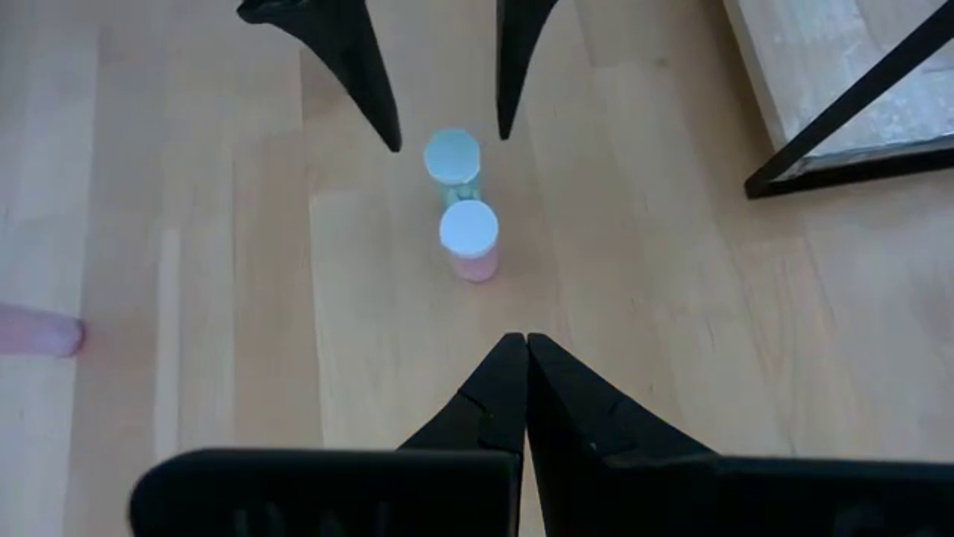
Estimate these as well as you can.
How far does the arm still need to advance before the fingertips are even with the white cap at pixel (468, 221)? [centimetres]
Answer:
Looks like 11.8 centimetres.
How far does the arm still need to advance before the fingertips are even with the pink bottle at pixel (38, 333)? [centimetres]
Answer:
Looks like 12.9 centimetres.
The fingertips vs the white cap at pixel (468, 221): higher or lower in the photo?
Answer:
In the photo, the fingertips appear lower than the white cap at pixel (468, 221).
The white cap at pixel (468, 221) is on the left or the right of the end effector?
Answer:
Left, that's it.
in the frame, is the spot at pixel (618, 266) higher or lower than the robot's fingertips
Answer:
In the frame, the spot at pixel (618, 266) appears higher than the robot's fingertips.
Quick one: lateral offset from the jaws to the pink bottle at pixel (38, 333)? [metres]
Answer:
0.245 metres to the left to line up with the pink bottle at pixel (38, 333).
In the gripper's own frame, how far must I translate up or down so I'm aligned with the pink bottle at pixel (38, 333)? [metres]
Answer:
The TCP, moving up or down in the gripper frame to center on the pink bottle at pixel (38, 333), needs to go 0.060 metres down.
